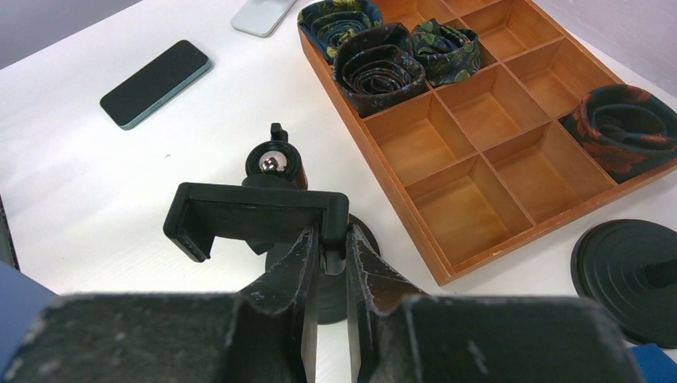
1. Taking 0.8 m as the threshold, is point (193, 36) beyond it from the camera?
nope
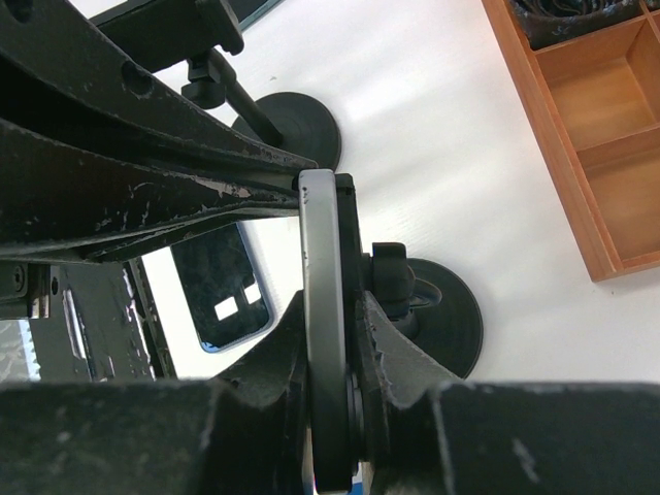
2. Taking 0.3 m as the threshold, is point (440, 193) beyond it from the camera?
yep
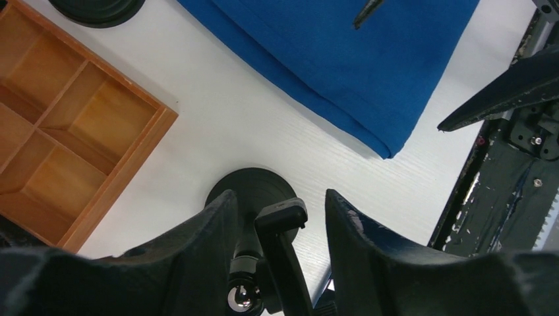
3. Taking 0.1 m as the threshold, is point (51, 217) beyond it from the camera?
yep
